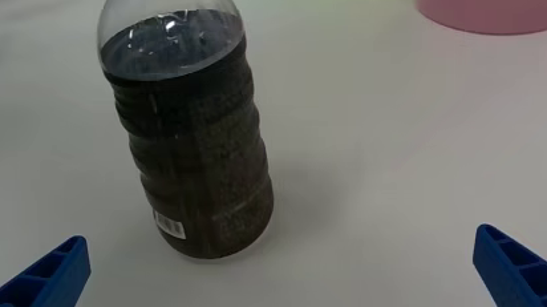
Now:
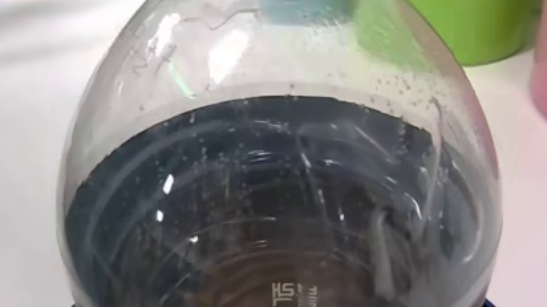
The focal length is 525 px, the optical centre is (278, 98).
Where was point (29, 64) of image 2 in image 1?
[50, 13]
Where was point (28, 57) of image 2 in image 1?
[48, 9]
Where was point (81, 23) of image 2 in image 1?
out of view
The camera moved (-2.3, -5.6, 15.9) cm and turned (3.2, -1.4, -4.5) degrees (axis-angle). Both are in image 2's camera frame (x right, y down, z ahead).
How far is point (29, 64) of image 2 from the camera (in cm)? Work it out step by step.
Same point in image 1: (50, 13)
Lens distortion: small
With the camera's turn undone = (50, 13) rotated by (-3.2, 1.4, 4.5) degrees = (73, 27)
Disparity in x = 73 - 29 = 44 px
Pixels from centre = 73 - 278 = -205 px
Depth = (focal length × move right - pixels from centre × move ahead) / disparity = (525 × (-2.3) - (-205) × 15.9) / 44 = (-1207.5 - (-3259.5)) / 44 = 2052 / 44 = 46.6 cm
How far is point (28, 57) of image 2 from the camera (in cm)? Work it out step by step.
Same point in image 1: (48, 9)
Lens distortion: small
With the camera's turn undone = (48, 9) rotated by (-3.2, 1.4, 4.5) degrees = (71, 23)
Disparity in x = 71 - 28 = 43 px
Pixels from centre = 71 - 278 = -207 px
Depth = (focal length × move right - pixels from centre × move ahead) / disparity = (525 × (-2.3) - (-207) × 15.9) / 43 = (-1207.5 - (-3291.3)) / 43 = 2083.8 / 43 = 48.5 cm
